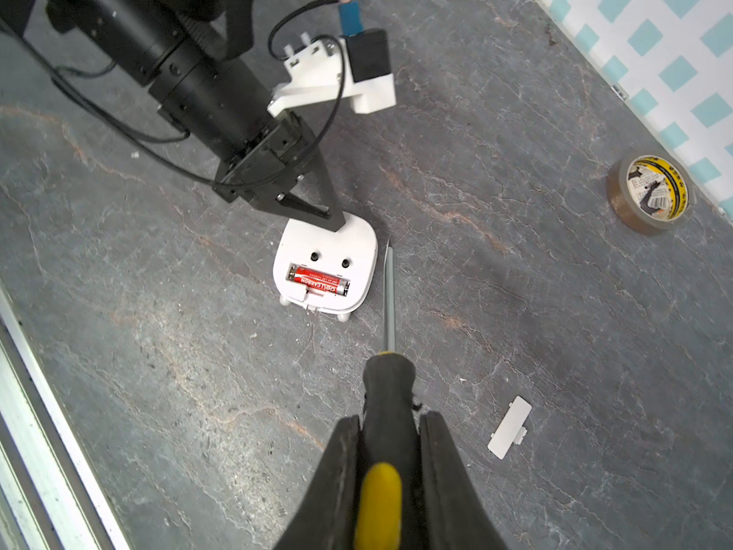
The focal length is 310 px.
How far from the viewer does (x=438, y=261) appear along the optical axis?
33.6cm

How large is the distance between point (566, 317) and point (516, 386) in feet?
0.312

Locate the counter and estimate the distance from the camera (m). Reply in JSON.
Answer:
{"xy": [527, 285], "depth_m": 0.335}

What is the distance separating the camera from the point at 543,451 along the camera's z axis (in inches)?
11.88

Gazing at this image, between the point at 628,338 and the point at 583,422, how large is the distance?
0.345ft

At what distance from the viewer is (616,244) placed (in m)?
0.351

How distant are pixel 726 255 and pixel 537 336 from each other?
286 millimetres

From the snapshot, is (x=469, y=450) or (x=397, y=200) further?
(x=397, y=200)

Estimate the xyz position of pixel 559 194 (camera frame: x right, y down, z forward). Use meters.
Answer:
(0.240, -0.094, 0.361)

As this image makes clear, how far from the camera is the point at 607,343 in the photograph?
327 millimetres

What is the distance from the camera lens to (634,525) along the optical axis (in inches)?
11.49

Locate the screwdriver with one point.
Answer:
[389,294]

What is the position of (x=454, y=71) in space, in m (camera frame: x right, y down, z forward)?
(0.116, -0.249, 0.389)

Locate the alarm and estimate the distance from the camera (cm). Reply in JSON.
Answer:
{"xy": [359, 257], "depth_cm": 29.5}

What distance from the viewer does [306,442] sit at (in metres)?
0.295

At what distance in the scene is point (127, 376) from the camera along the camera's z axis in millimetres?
300

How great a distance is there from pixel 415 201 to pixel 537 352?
204mm

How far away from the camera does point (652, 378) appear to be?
32.1cm

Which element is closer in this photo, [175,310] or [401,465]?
[401,465]

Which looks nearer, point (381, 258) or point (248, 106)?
point (248, 106)
